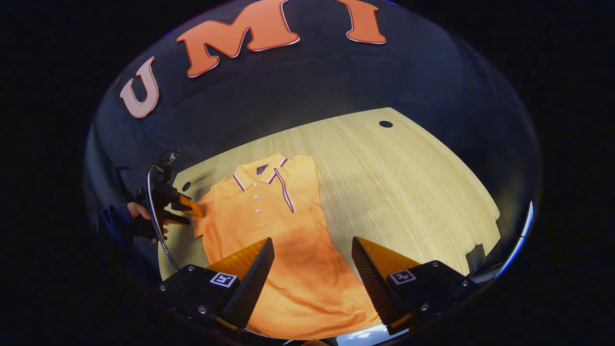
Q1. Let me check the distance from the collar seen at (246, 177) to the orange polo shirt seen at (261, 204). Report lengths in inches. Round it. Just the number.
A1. 5

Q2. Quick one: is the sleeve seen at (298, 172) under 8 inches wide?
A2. Yes.

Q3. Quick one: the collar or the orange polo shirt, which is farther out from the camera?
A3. collar

